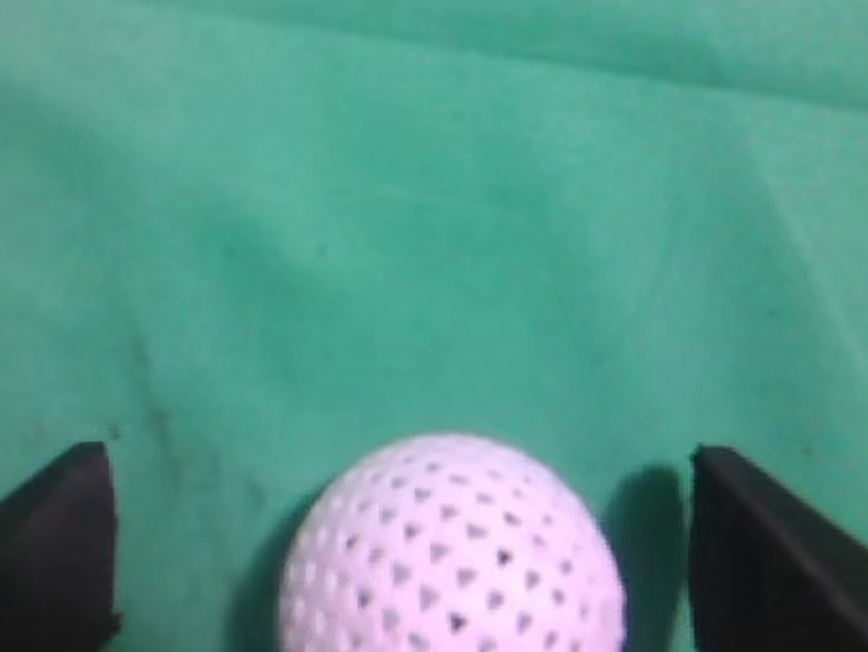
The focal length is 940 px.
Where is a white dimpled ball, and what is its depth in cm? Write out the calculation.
Location: (452, 597)
Opposite edges: (283, 583), (620, 583)
Size in pixels = 620 - 283 = 337 px
Real size: about 3.9 cm
Depth = focal length * real size / size in pixels = 940 * 3.9 / 337 = 10.9 cm
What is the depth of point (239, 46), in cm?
13.2
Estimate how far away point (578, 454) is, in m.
0.135
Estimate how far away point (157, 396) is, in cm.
13.3
